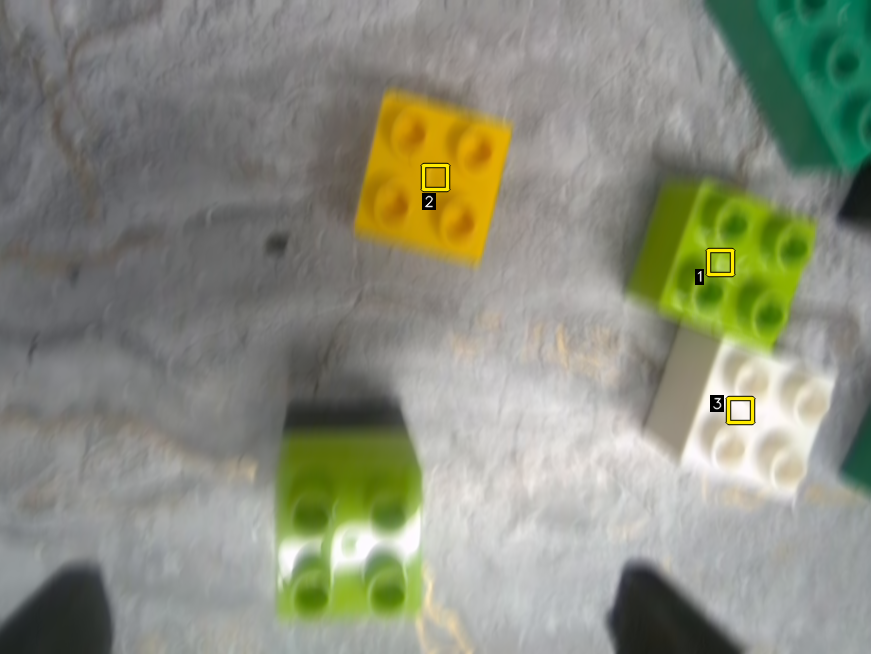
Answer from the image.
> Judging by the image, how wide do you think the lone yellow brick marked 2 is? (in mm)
32 mm
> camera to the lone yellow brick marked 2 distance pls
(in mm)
151 mm
